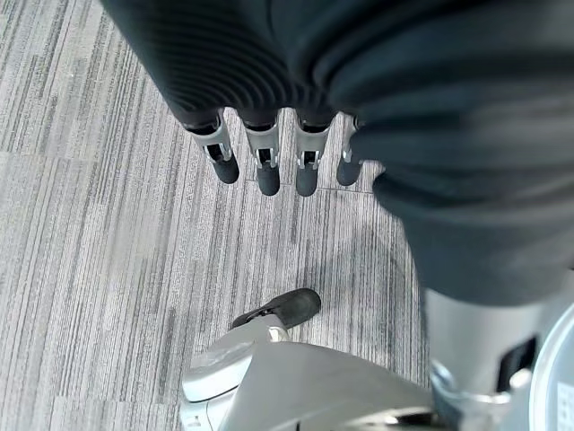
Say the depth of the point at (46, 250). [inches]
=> About 20.7 inches.
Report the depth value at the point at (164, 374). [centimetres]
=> It's roughly 51.3 centimetres from the lens.
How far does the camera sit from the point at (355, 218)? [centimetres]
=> 56.8 centimetres, roughly.
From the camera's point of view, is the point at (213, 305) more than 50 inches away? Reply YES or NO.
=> NO
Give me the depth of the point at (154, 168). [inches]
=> I'd estimate 22.1 inches.
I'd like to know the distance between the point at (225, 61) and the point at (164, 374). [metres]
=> Best guess: 0.579 metres.
